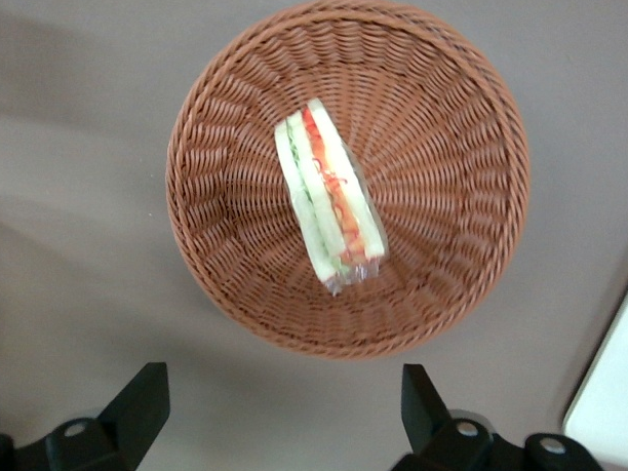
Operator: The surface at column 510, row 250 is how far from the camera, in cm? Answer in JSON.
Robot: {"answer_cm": 32.0}
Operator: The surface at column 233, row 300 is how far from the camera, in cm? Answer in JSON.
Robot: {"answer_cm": 35.8}
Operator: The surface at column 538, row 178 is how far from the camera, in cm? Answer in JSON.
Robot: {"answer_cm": 36.2}
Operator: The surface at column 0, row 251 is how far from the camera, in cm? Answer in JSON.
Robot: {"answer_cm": 41.5}
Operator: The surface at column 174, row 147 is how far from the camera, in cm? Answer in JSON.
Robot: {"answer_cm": 32.3}
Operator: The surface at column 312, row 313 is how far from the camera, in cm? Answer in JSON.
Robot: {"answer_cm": 38.3}
